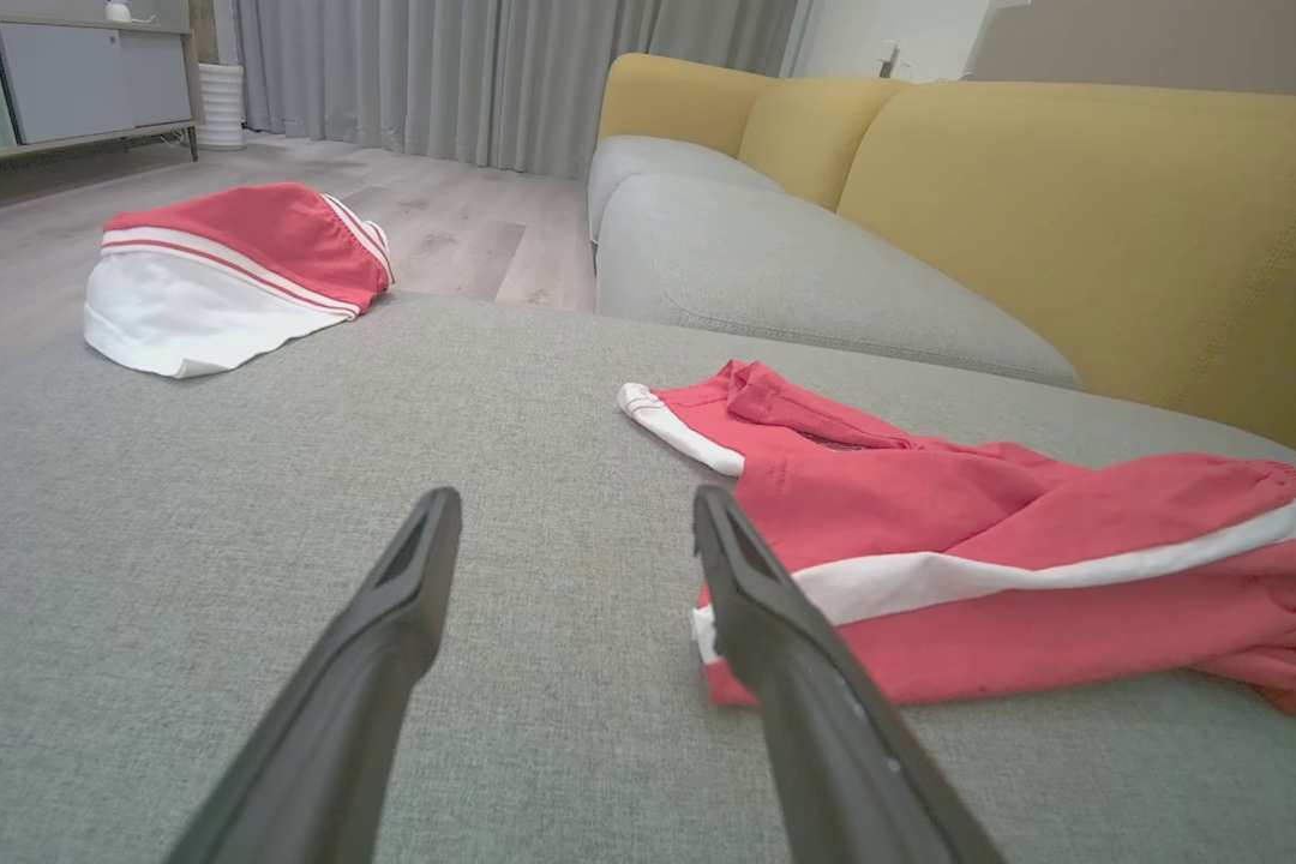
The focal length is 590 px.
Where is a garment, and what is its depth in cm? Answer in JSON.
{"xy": [240, 268], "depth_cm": 37.4}
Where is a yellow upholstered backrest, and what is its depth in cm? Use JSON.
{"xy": [1126, 208], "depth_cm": 71.4}
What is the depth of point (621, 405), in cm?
32.0
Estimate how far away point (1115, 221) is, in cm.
73.0
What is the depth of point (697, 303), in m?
0.680
